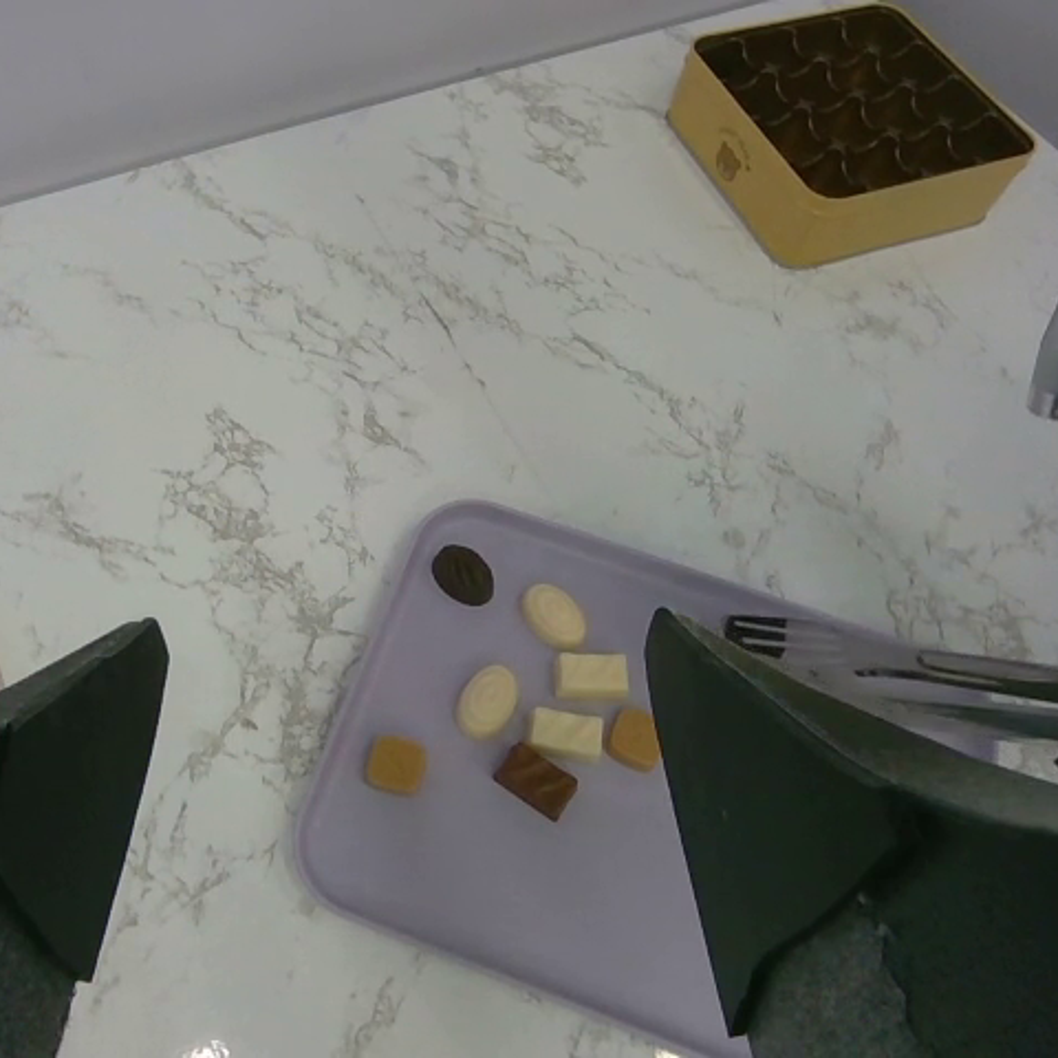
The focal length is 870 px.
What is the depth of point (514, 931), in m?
0.380
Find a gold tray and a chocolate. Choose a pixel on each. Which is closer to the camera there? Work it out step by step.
Gold tray: at (843, 212), depth ≈ 54.3 cm
Chocolate: at (567, 735), depth ≈ 40.9 cm
Depths: 40.9 < 54.3
Closer to the camera: chocolate
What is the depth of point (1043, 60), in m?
0.688
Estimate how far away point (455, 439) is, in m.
0.506
